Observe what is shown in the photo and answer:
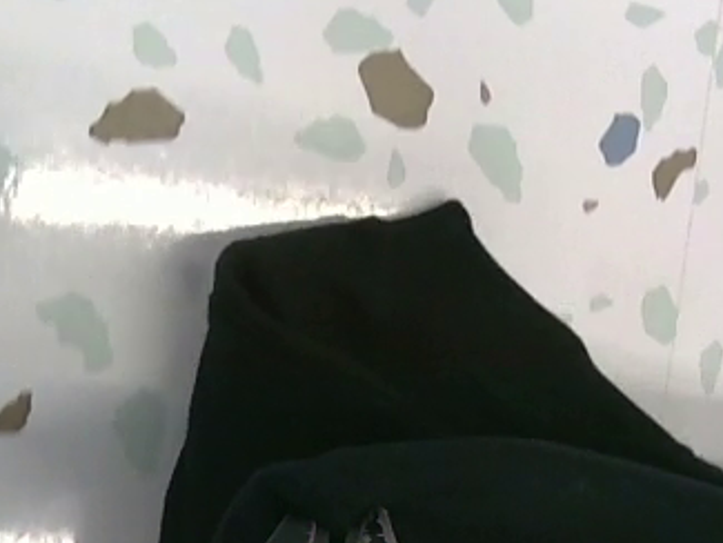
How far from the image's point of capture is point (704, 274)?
0.26 meters

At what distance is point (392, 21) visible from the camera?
211 mm

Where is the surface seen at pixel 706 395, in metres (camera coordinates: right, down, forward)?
(0.109, 0.039, 0.267)

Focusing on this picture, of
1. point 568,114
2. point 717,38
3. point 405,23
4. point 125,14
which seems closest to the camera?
point 125,14

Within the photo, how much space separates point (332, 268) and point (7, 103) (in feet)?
0.25

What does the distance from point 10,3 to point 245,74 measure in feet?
0.16

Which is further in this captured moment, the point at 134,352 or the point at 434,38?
the point at 434,38

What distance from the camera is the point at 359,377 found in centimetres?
19.6

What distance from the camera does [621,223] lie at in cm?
24.6

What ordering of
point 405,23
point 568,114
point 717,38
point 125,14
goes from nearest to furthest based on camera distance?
1. point 125,14
2. point 405,23
3. point 568,114
4. point 717,38

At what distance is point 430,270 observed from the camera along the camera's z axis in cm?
21.5

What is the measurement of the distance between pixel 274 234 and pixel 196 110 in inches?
1.25

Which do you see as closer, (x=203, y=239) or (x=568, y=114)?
(x=203, y=239)

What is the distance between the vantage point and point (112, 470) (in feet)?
0.62

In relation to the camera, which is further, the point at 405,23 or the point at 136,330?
the point at 405,23

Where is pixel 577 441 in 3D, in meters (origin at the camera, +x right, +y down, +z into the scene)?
(0.058, 0.046, 0.228)

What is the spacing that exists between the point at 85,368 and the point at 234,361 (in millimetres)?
32

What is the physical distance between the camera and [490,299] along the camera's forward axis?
222mm

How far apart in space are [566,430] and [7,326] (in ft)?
0.46

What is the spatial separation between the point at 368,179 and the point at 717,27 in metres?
0.12

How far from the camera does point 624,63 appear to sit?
9.53 inches

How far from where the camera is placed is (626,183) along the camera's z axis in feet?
0.81

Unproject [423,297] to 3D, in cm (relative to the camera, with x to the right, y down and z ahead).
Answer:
(1.5, 0.7, 21.4)
